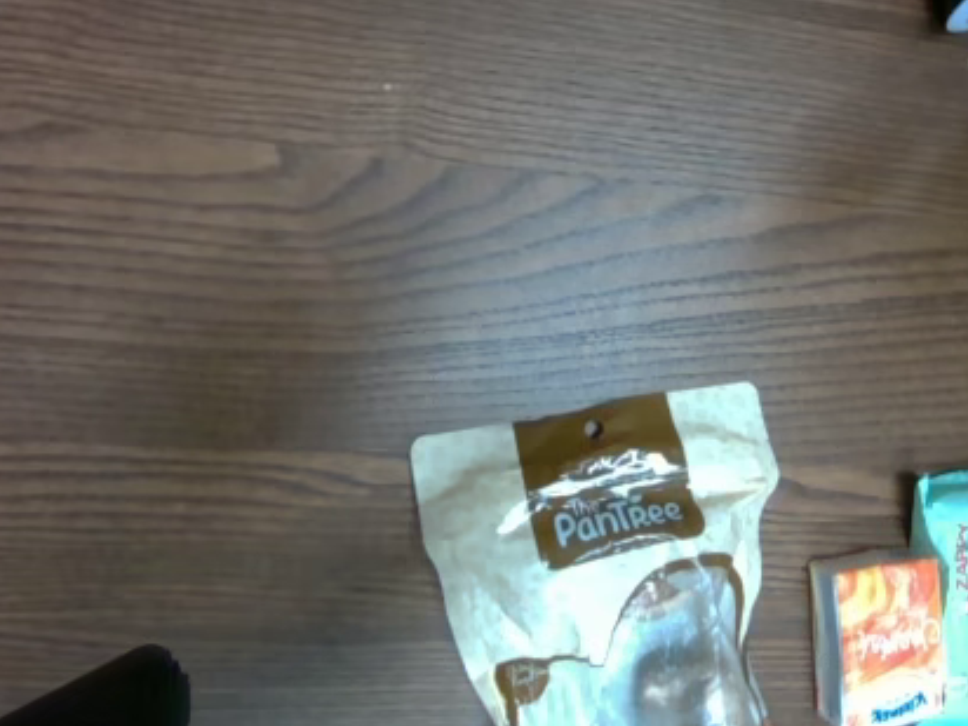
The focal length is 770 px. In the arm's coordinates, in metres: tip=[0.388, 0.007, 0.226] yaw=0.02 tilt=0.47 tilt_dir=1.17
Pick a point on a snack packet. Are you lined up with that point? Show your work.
Snack packet: at (593, 503)
Where the gripper would land: (465, 488)
Gap right in the image ≈ 0.051 m
Gap up in the image ≈ -0.007 m
Image right, in the arm's axes = (cos(yaw), sin(yaw)) = (cos(0.02), sin(0.02)) = (1.000, 0.020)
Image up, in the arm's axes = (-sin(yaw), cos(yaw)) = (-0.020, 1.000)
Move = gap right · image right + gap up · image up = 0.051 · (1.000, 0.020) + (-0.007) · (-0.020, 1.000) = (0.051, -0.006) m
New position = tip + move = (0.388, 0.007) + (0.051, -0.006) = (0.439, 0.001) m
Length of the move = √(0.051² + (-0.006)²) = 0.051 m
Lined up (within 0.02 m)? 0.051 ≥ 0.02, so no
